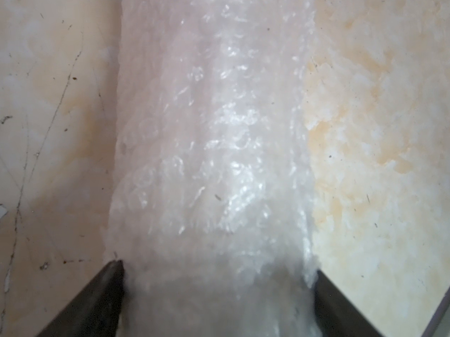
Prompt: Before grasping the bubble-wrap roll at (213, 92), what lateral and vertical alignment move is needed? Tell me briefly.
Response: About 0.2 cm to the right and 6.2 cm up.

Prompt: How far past the fingertips, in the pointing direction, is the bubble-wrap roll at (213, 92)? Tell me briefly.
Response: Estimated 2.2 cm.

